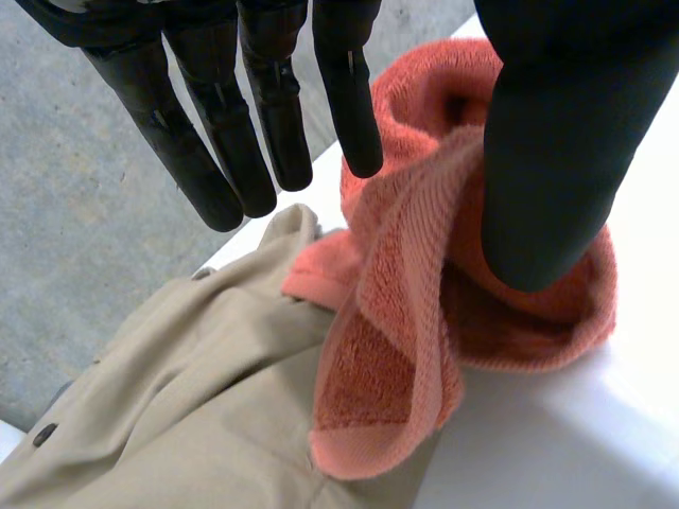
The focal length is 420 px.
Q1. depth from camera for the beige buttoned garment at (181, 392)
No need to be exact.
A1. It's roughly 0.18 m from the lens.

